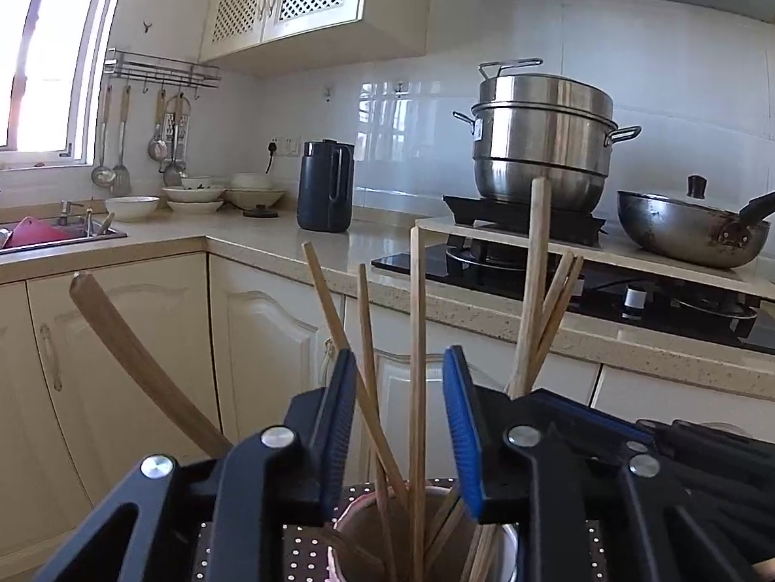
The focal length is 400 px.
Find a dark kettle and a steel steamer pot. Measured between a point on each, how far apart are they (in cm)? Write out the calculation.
Dark kettle: at (327, 184), depth ≈ 96.6 cm
Steel steamer pot: at (544, 135), depth ≈ 62.8 cm
Difference across the image ≈ 41.9 cm
Depth difference = 96.6 − 62.8 = 33.8 cm
Distance = √(difference across the image² + depth difference²) = √(41.9² + 33.8²) = 53.8 cm
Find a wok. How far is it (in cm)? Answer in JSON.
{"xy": [692, 226], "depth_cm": 48.5}
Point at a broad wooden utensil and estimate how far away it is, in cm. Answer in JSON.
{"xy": [144, 365], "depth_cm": 7.8}
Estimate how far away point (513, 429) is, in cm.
7.9
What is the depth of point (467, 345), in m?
0.53
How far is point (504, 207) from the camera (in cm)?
64.6
